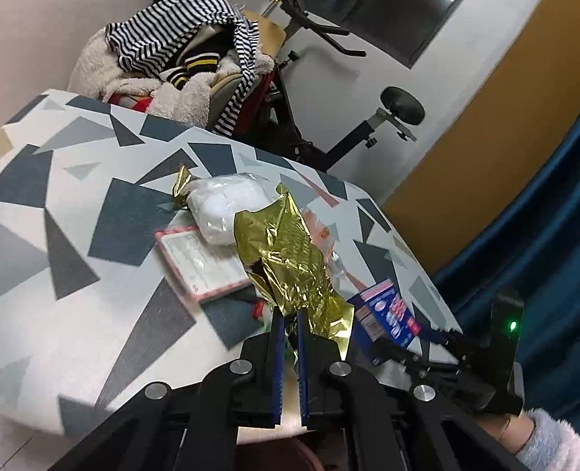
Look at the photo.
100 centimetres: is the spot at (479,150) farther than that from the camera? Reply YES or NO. NO.
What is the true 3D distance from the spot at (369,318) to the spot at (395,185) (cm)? 121.9 centimetres.
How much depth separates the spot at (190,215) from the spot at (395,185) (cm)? 96.6 centimetres.
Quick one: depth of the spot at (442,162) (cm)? 70.6 centimetres.
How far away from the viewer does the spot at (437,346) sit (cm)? 44.5 centimetres.
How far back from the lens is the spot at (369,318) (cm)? 26.1 centimetres.
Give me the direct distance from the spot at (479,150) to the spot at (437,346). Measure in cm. 57.0 centimetres.
